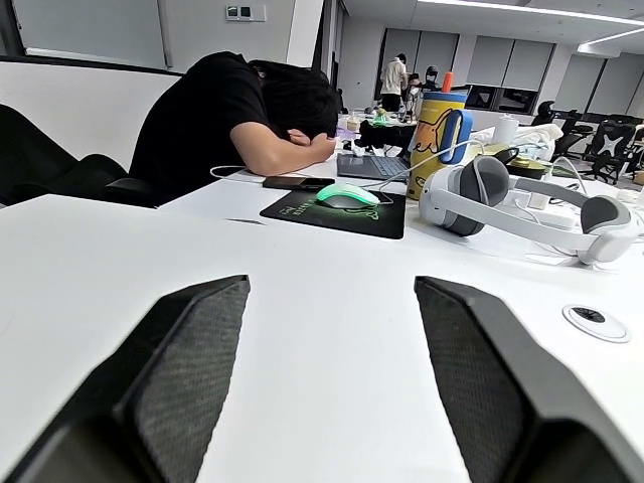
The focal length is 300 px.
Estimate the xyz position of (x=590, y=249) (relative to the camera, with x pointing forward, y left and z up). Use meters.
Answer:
(0.410, -0.351, 0.020)

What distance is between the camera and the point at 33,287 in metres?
0.27

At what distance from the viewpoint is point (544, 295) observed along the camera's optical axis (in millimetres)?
349

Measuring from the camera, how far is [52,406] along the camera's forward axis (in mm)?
178

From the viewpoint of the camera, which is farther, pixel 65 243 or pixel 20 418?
pixel 65 243

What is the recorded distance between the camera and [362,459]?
171mm

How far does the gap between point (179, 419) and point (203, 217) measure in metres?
0.44

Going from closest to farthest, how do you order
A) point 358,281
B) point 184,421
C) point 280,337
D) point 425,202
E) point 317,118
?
point 184,421, point 280,337, point 358,281, point 425,202, point 317,118

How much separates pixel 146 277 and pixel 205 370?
0.28 meters

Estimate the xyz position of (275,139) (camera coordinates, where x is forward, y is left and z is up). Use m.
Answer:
(0.755, 0.133, 0.310)

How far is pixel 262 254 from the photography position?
37.7 cm

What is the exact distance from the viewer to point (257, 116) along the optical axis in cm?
77.1

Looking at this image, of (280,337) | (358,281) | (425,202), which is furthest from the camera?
(425,202)

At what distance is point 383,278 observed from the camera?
0.35 metres

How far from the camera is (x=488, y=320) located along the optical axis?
0.07 m

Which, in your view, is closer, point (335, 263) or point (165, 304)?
point (165, 304)

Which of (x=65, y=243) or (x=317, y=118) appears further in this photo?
(x=317, y=118)

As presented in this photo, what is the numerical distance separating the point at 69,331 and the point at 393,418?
0.810ft

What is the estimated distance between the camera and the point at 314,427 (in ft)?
0.61

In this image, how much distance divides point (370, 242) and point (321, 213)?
13.4 cm

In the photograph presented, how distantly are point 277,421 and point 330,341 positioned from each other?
3.16 inches

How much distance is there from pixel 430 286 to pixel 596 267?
0.49 m

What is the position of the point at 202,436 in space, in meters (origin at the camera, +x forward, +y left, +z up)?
(0.070, 0.029, -0.039)
